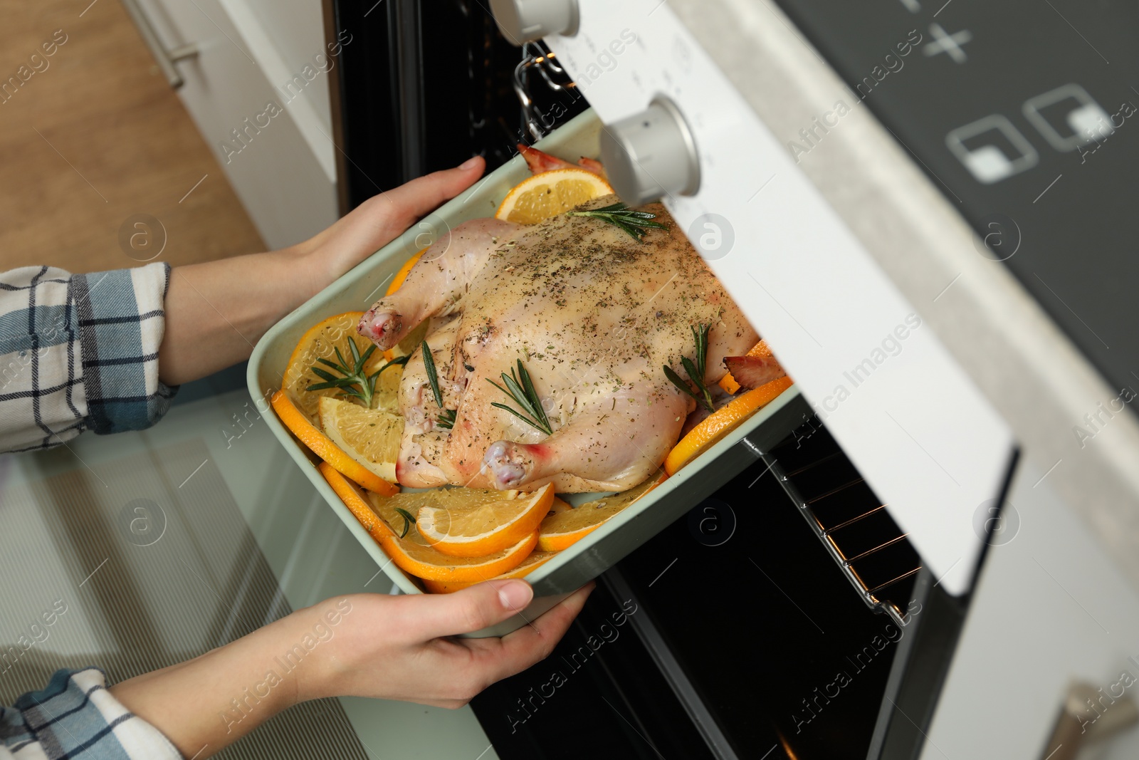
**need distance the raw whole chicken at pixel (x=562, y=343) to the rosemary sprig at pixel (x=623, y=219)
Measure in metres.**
Close to 0.083 m.

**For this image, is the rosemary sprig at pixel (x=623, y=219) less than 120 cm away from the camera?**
yes

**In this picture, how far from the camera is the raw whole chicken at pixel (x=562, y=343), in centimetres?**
Looks like 68.1 cm.

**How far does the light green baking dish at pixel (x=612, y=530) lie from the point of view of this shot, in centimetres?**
About 61.1 cm.

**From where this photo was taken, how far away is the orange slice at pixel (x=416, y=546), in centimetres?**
65.3 cm or so.

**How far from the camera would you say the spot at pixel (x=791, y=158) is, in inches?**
Its depth is about 15.6 in.

